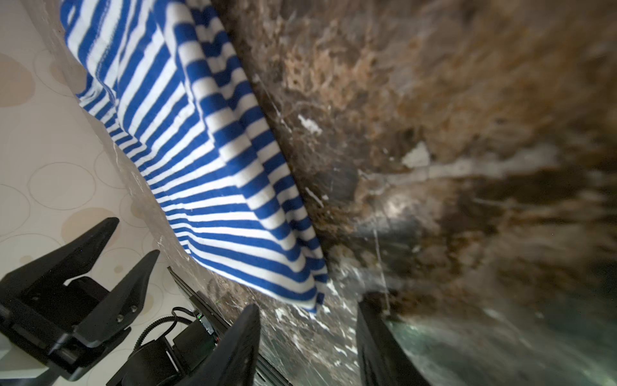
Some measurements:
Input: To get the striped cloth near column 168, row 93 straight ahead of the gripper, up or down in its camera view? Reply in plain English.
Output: That's a move up.
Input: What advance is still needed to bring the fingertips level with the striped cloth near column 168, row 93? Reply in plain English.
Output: Approx. 4.8 cm.
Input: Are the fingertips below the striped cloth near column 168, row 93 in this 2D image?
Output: Yes.
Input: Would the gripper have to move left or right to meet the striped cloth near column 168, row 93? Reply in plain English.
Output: Hmm, left.
